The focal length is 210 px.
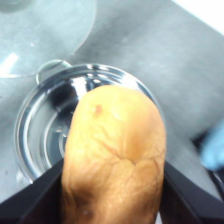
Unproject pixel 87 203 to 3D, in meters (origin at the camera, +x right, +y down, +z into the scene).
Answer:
(-0.009, 0.034, 0.079)

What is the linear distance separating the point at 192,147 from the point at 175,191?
42.2cm

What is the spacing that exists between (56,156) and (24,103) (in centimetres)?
12.3

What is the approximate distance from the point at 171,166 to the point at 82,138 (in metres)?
0.042

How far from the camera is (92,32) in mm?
568

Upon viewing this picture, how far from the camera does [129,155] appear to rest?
8.0 centimetres

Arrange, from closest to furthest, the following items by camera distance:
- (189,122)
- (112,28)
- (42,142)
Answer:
1. (42,142)
2. (189,122)
3. (112,28)

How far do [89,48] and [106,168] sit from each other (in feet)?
1.678

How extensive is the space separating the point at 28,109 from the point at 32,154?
74 mm

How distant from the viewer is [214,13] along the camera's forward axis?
566 mm

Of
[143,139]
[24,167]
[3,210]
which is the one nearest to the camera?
[3,210]

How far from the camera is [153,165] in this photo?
0.085 meters

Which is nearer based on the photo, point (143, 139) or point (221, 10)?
point (143, 139)

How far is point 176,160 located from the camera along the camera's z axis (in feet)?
1.504

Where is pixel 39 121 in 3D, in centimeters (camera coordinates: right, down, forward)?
(-12.4, 1.6, 36.0)

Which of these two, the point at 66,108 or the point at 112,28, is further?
the point at 112,28

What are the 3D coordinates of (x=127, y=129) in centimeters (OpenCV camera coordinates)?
(0.6, 0.7, 8.2)

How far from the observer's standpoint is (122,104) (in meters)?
0.088

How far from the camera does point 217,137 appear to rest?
1.231 feet

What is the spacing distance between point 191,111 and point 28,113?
0.358m

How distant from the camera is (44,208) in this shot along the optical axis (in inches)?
2.89

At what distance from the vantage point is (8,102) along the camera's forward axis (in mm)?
492

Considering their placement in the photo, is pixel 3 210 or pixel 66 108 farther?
pixel 66 108
